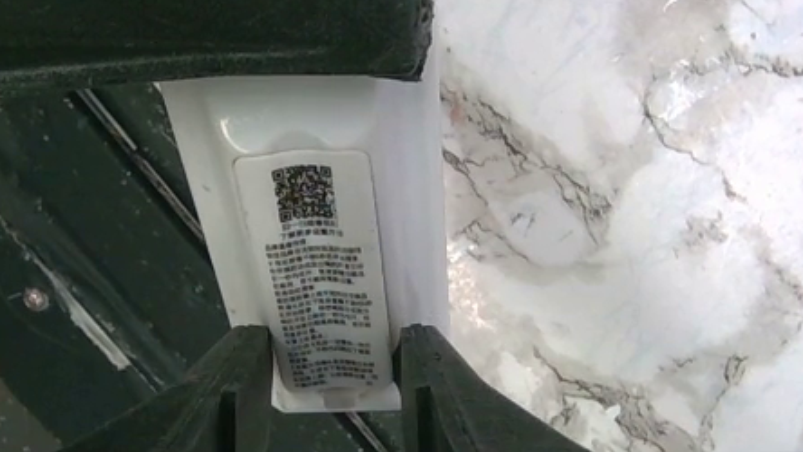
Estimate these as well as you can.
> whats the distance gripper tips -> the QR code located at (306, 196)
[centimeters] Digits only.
3.6
